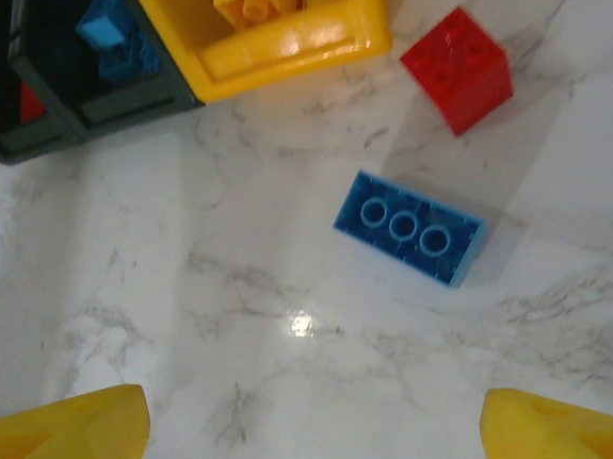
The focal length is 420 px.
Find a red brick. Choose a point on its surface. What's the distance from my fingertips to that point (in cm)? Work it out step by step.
Where the fingertips would meet: at (314, 409), depth ~ 9.3 cm
Red brick: at (457, 68), depth ~ 16.8 cm
Ahead = object depth - fingertip depth = 16.8 - 9.3 = 7.5 cm
Right of the fingertips ~ 5.8 cm
Down from the fingertips ~ -10.8 cm
Total distance = sqrt(ahead**2 + right**2 + down**2) = sqrt(7.5**2 + 5.8**2 + (-10.8)**2) = 14.4 cm
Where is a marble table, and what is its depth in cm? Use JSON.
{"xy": [238, 308], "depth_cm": 26.0}
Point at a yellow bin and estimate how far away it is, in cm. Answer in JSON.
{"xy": [291, 42], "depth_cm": 21.1}
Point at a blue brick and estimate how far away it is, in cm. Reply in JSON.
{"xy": [408, 226], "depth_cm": 19.4}
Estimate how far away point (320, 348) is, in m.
0.229
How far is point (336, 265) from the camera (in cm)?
23.0
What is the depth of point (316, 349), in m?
0.230
